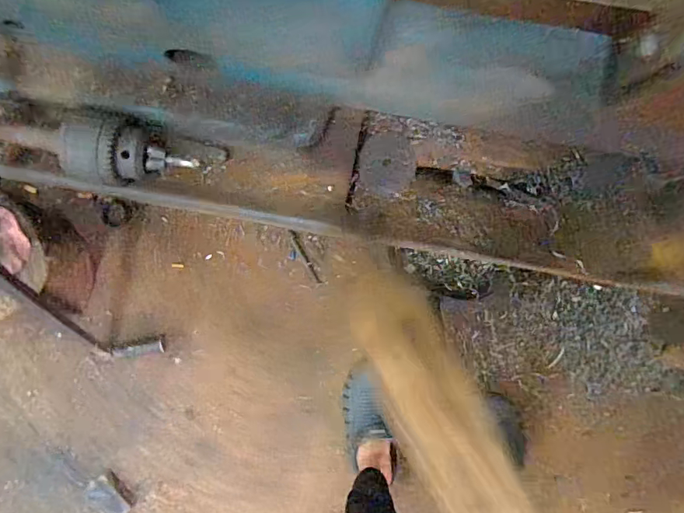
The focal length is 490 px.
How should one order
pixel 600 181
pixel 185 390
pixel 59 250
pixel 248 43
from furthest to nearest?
pixel 185 390 > pixel 59 250 > pixel 600 181 > pixel 248 43

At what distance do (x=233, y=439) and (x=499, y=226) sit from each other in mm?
765

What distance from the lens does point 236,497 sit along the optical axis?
113.3 centimetres

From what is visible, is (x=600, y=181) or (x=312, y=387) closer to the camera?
(x=600, y=181)

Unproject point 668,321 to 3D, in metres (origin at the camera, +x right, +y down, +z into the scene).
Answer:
(0.666, 0.133, 1.052)

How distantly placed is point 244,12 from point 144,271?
64.0 centimetres

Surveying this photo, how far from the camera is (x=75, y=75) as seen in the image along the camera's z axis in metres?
0.577

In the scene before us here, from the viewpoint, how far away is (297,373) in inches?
45.52

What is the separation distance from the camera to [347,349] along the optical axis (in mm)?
1125

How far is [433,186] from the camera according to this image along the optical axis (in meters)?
0.834

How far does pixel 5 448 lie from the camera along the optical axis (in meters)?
1.045

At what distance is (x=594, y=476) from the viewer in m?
1.182

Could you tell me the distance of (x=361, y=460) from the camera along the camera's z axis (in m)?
1.030

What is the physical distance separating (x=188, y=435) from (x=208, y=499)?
162 mm

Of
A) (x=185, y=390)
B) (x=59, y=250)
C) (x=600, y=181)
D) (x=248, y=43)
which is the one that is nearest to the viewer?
(x=248, y=43)

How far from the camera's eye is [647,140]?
729 millimetres

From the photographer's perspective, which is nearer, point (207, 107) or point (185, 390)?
point (207, 107)

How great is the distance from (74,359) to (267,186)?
67.4 cm

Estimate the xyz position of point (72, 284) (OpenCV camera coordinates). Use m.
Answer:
(-0.572, 0.059, 0.990)

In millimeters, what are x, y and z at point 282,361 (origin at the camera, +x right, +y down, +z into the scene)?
(-143, 248, 1145)

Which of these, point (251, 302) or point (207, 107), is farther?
point (251, 302)

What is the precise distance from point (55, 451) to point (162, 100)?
2.842 ft

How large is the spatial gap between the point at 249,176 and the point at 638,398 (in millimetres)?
996
